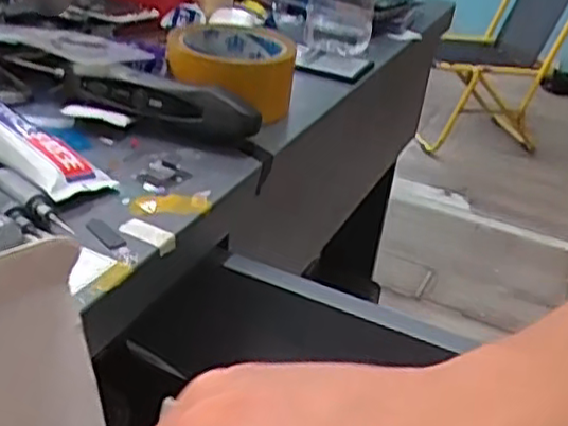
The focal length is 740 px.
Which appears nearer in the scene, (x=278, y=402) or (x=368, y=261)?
(x=278, y=402)

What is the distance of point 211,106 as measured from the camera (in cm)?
48.7

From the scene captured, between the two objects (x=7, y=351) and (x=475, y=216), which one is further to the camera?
(x=475, y=216)

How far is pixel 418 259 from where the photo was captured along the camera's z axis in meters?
1.864

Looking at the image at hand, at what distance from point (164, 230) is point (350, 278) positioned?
2.287 feet

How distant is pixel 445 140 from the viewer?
8.713 feet

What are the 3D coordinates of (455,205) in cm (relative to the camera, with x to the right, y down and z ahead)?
(50.1, -2.3, 215.1)

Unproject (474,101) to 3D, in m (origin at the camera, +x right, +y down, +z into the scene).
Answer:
(0.705, -0.414, 2.722)

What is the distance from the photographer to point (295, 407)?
6.30 inches

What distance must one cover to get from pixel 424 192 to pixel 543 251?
44.2 centimetres

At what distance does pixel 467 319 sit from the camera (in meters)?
1.609

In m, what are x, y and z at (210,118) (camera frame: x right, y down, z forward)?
(-0.049, -0.063, 0.491)

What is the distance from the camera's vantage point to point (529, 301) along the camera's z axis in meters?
1.645

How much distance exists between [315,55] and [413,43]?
0.507 feet

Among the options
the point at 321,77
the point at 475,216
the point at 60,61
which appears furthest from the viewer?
the point at 475,216

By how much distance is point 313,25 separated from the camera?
2.503ft

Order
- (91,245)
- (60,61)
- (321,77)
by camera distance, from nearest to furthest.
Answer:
(91,245), (60,61), (321,77)

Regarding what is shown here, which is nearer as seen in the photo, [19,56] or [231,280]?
[231,280]

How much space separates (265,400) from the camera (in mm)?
160

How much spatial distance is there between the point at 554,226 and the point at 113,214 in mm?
1986

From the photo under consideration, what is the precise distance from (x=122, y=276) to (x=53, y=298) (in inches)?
5.29

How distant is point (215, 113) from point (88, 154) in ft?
0.285

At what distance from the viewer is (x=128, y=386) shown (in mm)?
512
